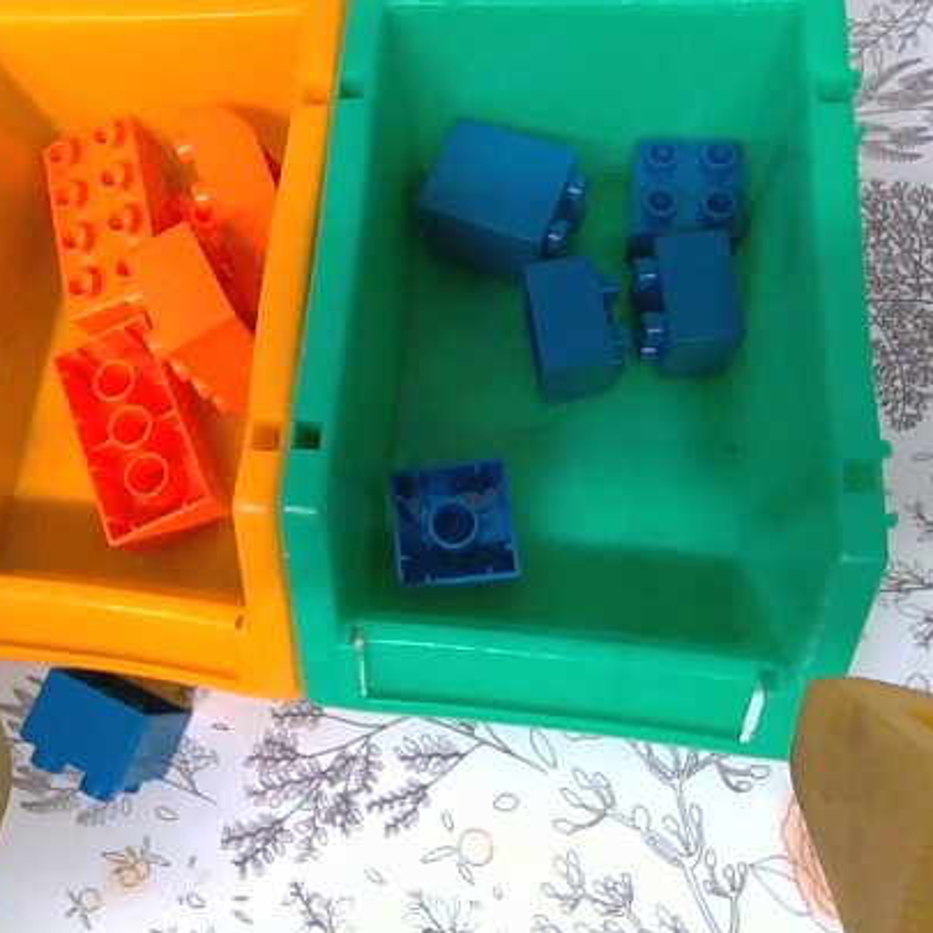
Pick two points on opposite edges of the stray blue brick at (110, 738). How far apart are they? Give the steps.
Physical size ≈ 4.0 cm
Opposite edges: (34, 704), (168, 764)
Apparent size = √((168 − 34)² + (764 − 704)²) = 147 px
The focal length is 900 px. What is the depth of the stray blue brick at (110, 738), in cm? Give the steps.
Distance from the camera = focal length × physical size ÷ apparent size = 900 × 4.0 ÷ 147 = 24.5 cm
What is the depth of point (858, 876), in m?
0.083
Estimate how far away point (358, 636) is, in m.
0.210
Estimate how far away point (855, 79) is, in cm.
20.3
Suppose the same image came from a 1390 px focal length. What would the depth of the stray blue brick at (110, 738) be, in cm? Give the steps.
Distance from the camera = focal length × physical size ÷ apparent size = 1390 × 4.0 ÷ 147 = 37.8 cm
